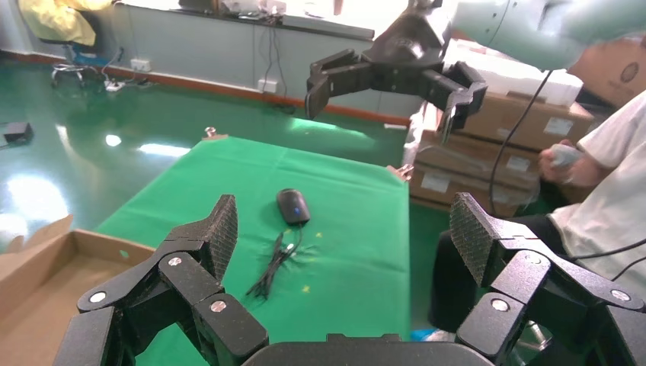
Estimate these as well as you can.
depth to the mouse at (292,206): 69 cm
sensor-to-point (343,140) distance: 266 cm
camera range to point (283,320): 50 cm
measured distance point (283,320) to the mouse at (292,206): 25 cm
